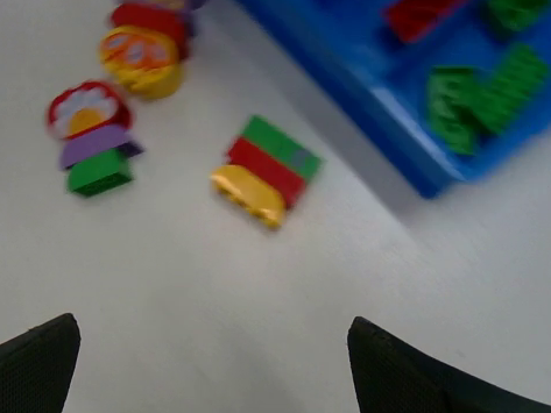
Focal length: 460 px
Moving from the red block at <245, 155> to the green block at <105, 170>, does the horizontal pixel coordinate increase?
no
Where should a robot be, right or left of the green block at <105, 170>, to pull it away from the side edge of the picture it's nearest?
right
